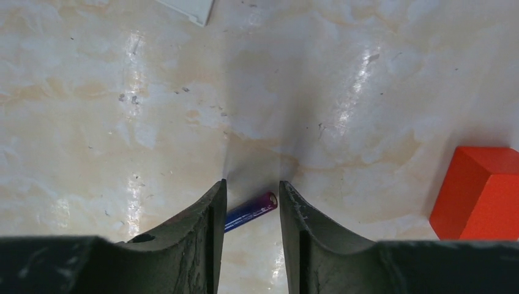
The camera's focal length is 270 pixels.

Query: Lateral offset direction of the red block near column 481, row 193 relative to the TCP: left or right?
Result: Right.
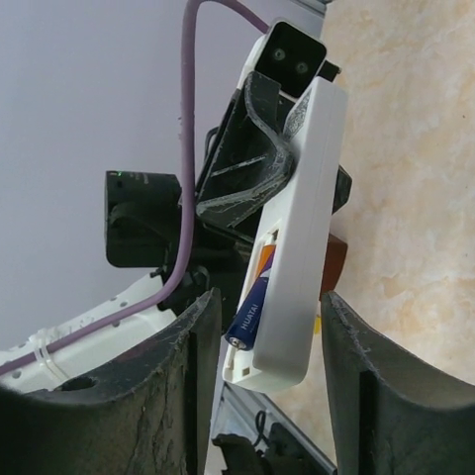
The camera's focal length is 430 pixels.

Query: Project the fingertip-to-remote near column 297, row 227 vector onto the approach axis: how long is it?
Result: 30 mm.
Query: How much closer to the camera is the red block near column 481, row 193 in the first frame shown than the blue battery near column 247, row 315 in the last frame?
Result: 37 mm.
